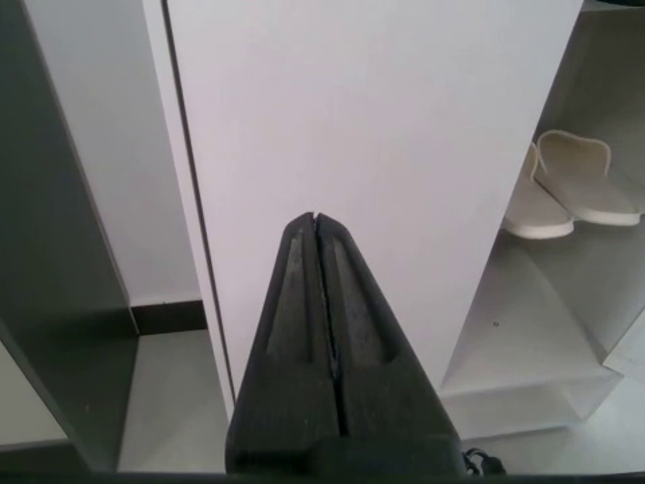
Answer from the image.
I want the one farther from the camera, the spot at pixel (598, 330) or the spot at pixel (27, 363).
the spot at pixel (598, 330)
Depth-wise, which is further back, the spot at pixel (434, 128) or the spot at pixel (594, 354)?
the spot at pixel (594, 354)
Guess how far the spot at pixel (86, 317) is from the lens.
51.9 centimeters
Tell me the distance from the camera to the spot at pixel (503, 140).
32.1 centimeters
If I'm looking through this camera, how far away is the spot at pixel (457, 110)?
29.9 centimeters
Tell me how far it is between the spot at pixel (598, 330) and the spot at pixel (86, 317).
63.4 centimeters
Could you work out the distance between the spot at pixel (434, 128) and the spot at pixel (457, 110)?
1.7 centimeters
